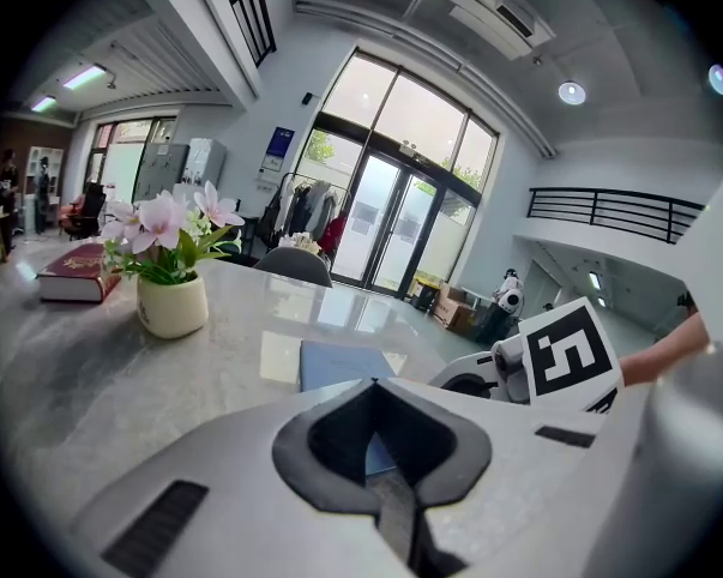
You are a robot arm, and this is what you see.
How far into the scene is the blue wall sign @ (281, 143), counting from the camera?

2.21m.

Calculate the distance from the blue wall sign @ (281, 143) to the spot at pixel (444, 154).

2.96m.

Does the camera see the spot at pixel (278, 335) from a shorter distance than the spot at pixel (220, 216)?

No.

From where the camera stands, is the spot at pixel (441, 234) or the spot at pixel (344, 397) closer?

The spot at pixel (344, 397).

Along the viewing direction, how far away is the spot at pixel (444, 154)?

2.89m.

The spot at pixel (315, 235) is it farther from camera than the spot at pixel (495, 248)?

No.

